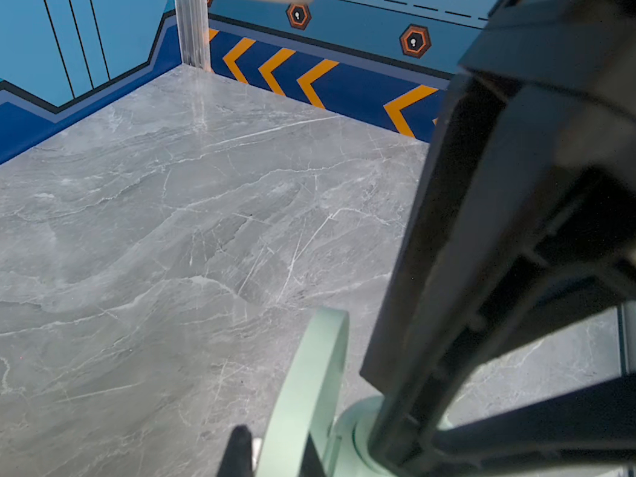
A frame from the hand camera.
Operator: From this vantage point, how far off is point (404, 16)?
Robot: Approximately 23.7 inches.
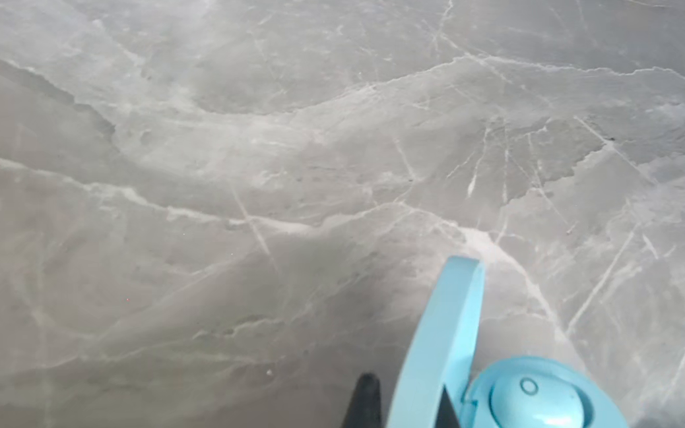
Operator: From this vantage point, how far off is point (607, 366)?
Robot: Approximately 6.4 inches.
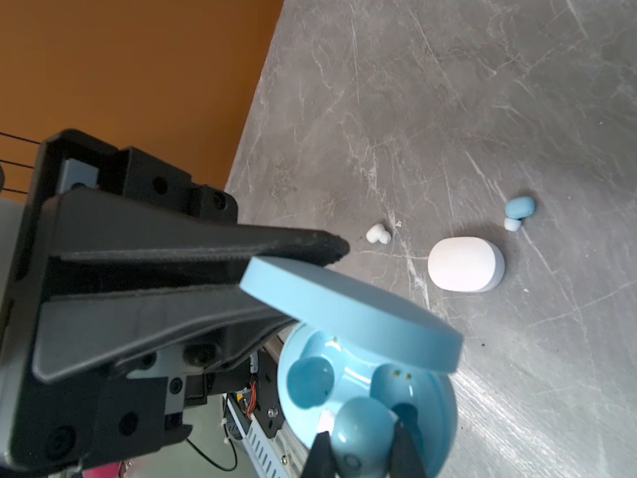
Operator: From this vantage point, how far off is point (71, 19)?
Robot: Approximately 21.5 inches.
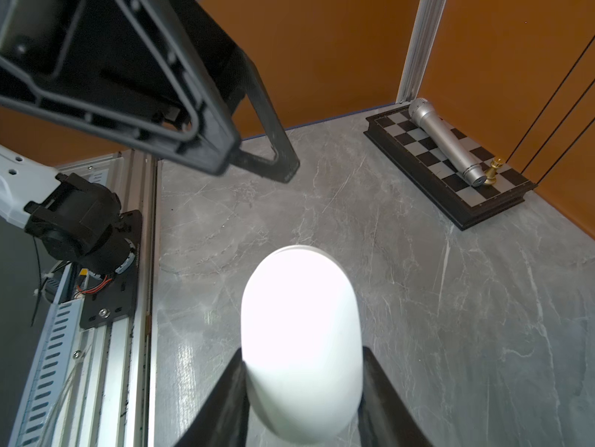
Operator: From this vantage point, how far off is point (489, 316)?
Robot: Approximately 13.5 inches.
